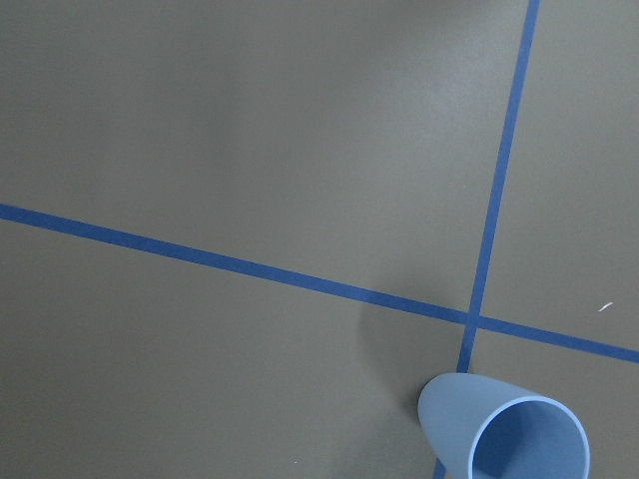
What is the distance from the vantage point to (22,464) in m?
0.31

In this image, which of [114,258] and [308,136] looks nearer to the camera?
[114,258]

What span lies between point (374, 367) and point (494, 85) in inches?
9.79

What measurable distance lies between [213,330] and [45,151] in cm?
16.9

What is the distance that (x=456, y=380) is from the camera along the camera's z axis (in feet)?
1.09

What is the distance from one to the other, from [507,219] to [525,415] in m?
0.15

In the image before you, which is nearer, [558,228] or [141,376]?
[141,376]

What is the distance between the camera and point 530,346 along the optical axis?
0.39 metres

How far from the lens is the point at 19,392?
313 mm

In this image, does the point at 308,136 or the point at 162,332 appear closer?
the point at 162,332

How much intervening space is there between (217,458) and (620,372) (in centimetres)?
34.4

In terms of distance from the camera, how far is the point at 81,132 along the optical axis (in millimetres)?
322

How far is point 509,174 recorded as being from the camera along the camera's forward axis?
383mm

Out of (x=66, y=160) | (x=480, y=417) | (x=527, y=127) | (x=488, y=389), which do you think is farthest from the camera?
(x=527, y=127)

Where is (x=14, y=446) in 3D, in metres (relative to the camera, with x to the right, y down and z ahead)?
(-0.206, 0.138, 0.311)

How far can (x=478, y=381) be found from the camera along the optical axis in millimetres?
318

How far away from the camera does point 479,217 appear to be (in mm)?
377

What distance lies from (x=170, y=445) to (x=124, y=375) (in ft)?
0.20

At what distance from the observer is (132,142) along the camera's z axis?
0.33 meters

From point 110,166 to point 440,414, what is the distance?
0.28m

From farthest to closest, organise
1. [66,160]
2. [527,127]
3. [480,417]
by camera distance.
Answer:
[527,127], [66,160], [480,417]

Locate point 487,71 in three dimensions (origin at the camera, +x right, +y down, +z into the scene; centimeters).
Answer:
(13.7, -14.0, 38.0)

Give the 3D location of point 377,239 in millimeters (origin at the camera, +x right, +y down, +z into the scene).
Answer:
(45, -3, 361)
